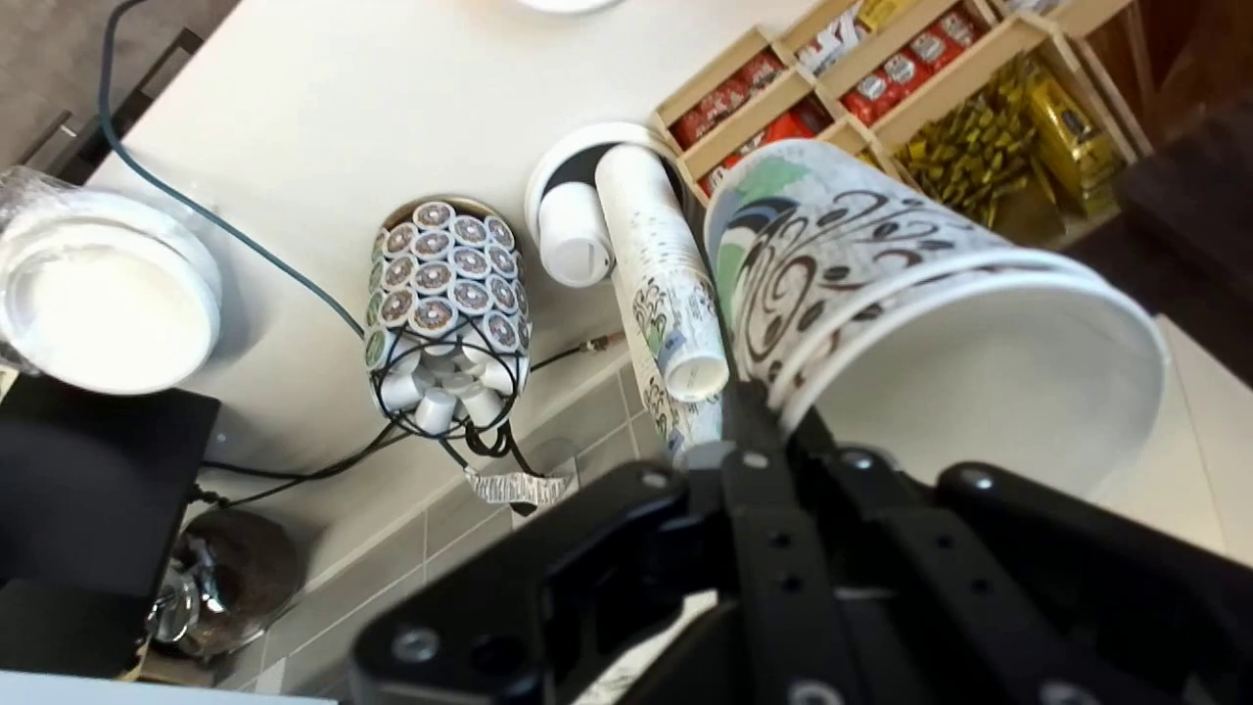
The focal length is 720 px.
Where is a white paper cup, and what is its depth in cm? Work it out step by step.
Pixel: (576, 248)
Opposite edges: (559, 185), (585, 286)
Size in the image = sqrt((585 - 559)**2 + (286 - 185)**2) = 104 px
Actual size ~ 13.1 cm
Distance from the camera = focal length * actual size / size in the image = 720 * 13.1 / 104 = 90.7 cm
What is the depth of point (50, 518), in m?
0.838
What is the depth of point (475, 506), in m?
1.091
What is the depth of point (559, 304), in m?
0.988
